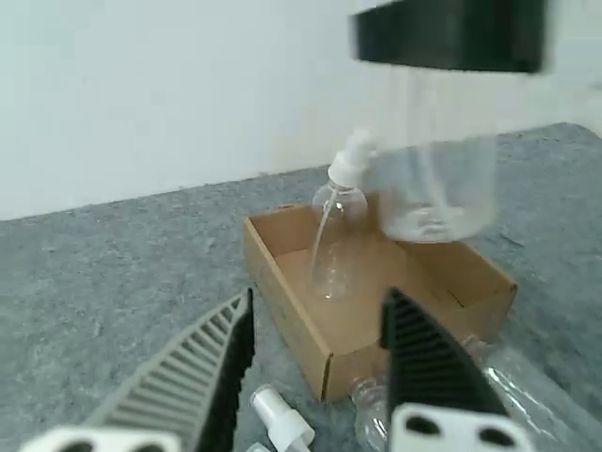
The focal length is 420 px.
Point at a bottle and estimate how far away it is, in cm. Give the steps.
Location: (340, 202)
Edge pixels: (314, 211), (365, 216)
Span in pixels = sqrt((365 - 314)^2 + (216 - 211)^2) = 51 px
Actual span: about 3.9 cm
Depth = focal length * actual span / span in pixels = 420 * 3.9 / 51 = 32.1 cm
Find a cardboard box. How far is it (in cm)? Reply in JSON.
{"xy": [326, 350], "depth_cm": 24.3}
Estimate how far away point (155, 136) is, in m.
0.447
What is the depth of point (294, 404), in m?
0.272
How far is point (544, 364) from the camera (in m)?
0.310
